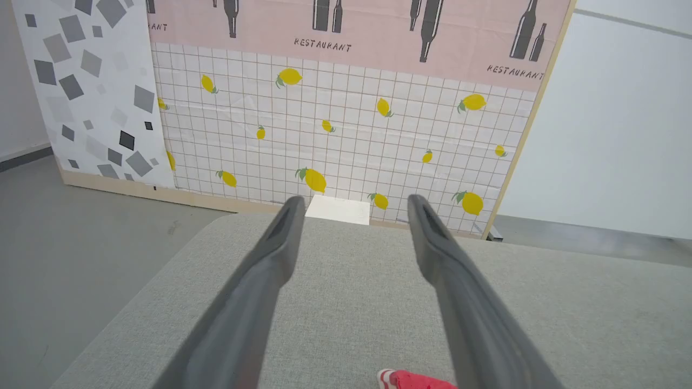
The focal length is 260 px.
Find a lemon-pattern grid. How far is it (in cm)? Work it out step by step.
Pixel: (421, 147)
Edges: (161, 112), (509, 163)
Size in the image = sqrt((509 - 161)**2 + (163 - 112)**2) = 352 px
Actual size ~ 126.0 cm
Distance = focal length * actual size / size in the image = 260 * 126.0 / 352 = 93.1 cm
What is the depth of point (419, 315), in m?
0.313
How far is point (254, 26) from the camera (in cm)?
79.4
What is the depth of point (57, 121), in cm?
100.9
